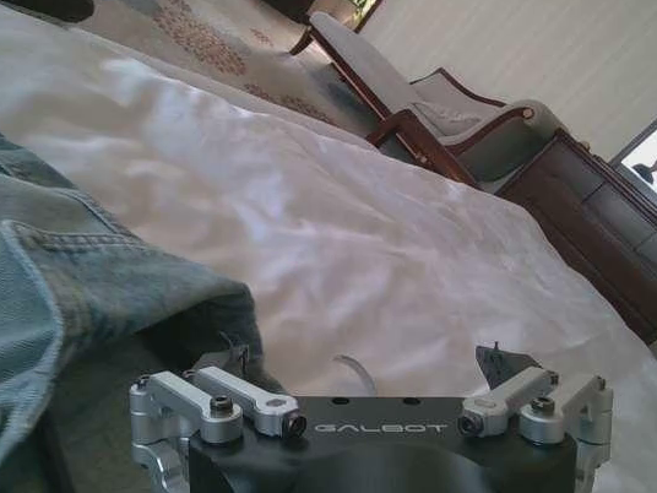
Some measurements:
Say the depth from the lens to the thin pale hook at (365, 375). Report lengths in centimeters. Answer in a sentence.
The thin pale hook at (365, 375) is at a depth of 38.3 cm.

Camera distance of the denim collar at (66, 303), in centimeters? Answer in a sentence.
In camera coordinates, the denim collar at (66, 303) has a depth of 19.4 cm.

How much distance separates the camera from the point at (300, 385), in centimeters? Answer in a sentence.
The point at (300, 385) lies at roughly 34.1 cm from the camera.

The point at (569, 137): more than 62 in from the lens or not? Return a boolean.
True

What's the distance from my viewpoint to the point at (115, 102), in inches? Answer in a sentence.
The point at (115, 102) is at a depth of 16.6 in.

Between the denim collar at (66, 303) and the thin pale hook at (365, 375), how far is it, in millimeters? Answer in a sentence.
As the crow flies, the thin pale hook at (365, 375) to the denim collar at (66, 303) is 246 mm.

